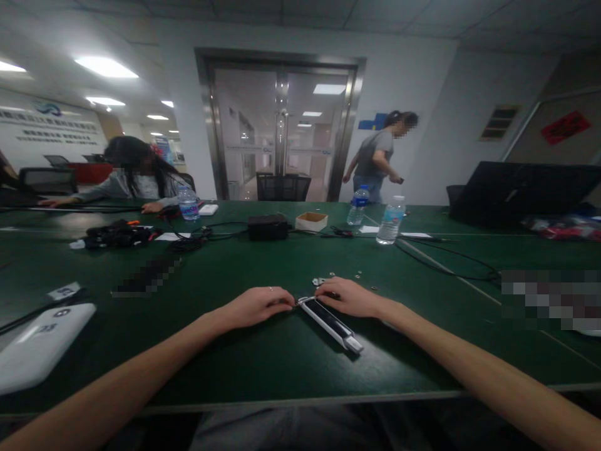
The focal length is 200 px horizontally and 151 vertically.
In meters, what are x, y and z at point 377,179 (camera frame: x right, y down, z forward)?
(0.698, -0.552, 1.858)

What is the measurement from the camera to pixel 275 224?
687 millimetres

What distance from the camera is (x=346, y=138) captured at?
8.932 feet

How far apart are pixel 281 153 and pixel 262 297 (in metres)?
2.760

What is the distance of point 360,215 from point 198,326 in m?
0.780

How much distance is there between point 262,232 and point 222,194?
261.8 centimetres

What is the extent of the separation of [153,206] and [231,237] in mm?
573

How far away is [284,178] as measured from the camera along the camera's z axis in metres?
2.825

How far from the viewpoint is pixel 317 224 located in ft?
2.622

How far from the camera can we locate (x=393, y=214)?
26.66 inches

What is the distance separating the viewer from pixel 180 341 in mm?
259

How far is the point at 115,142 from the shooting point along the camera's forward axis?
983 millimetres

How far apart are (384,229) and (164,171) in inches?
53.49

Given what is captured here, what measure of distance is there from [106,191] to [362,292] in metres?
1.687

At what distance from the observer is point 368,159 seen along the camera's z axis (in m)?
1.845

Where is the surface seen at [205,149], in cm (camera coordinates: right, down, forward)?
(-122.4, -130.1, 250.4)

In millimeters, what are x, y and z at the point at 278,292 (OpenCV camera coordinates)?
(-40, 159, 350)

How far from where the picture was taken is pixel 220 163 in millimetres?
2756
